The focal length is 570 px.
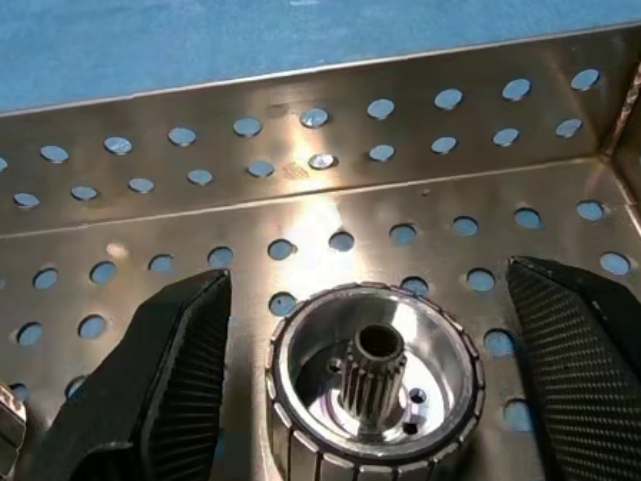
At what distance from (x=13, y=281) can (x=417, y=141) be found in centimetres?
10.5

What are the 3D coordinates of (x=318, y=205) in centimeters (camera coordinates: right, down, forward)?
(-0.1, -0.9, 14.5)

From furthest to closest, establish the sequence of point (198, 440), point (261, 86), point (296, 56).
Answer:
point (296, 56) → point (261, 86) → point (198, 440)

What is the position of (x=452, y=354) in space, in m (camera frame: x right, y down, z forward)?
(0.022, 0.019, 0.096)

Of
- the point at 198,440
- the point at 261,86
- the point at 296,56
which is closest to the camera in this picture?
the point at 198,440

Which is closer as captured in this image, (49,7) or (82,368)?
(82,368)

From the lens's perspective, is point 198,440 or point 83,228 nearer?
point 198,440

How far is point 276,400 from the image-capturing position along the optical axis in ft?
0.301

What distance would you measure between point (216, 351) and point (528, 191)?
8.9 centimetres

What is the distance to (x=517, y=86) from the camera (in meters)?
0.127

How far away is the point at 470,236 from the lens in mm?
136

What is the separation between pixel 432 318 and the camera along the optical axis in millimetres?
99

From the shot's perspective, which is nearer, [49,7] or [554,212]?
[554,212]

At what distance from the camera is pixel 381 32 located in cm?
18.4

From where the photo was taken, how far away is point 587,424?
0.080 m

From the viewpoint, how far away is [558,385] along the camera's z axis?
89 millimetres

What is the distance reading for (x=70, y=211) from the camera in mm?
143

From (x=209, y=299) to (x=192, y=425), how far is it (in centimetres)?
2.0

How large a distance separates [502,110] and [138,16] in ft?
0.460

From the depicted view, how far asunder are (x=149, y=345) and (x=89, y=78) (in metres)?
0.138

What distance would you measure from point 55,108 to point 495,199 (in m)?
0.106

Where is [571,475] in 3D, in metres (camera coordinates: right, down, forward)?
(0.037, 0.035, 0.086)

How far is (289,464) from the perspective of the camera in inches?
3.89
